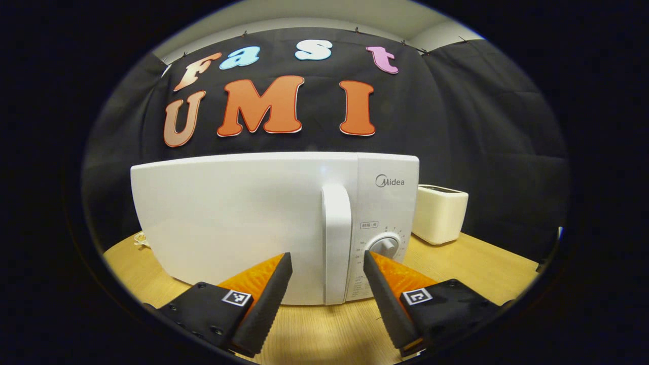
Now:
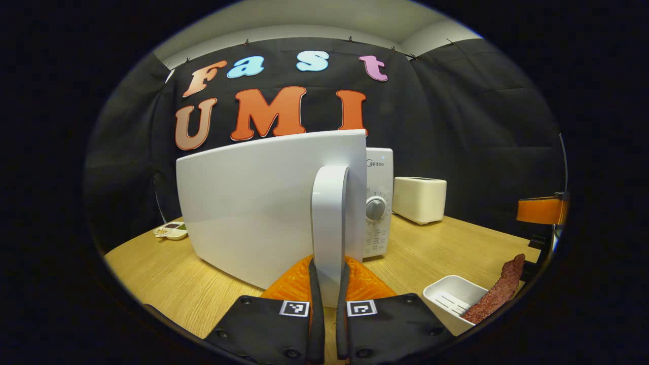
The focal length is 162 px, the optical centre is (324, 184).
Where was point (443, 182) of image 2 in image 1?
[464, 196]
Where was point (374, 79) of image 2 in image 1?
[383, 70]
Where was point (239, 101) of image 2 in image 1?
[228, 92]
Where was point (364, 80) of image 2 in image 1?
[371, 71]
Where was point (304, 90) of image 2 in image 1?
[302, 80]
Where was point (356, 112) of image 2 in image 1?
[362, 105]
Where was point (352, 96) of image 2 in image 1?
[357, 87]
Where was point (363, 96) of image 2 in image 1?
[370, 88]
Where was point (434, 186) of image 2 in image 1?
[455, 200]
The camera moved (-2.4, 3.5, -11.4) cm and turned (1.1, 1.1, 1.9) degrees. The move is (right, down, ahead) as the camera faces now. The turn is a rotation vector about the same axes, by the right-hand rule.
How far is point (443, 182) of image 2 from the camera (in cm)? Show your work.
Match in image 1: (464, 196)
Lens distortion: too large to triangulate
Estimated depth ≈ 43.2 cm
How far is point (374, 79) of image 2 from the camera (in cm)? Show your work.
Match in image 1: (383, 70)
Lens distortion: too large to triangulate
Estimated depth ≈ 76.0 cm
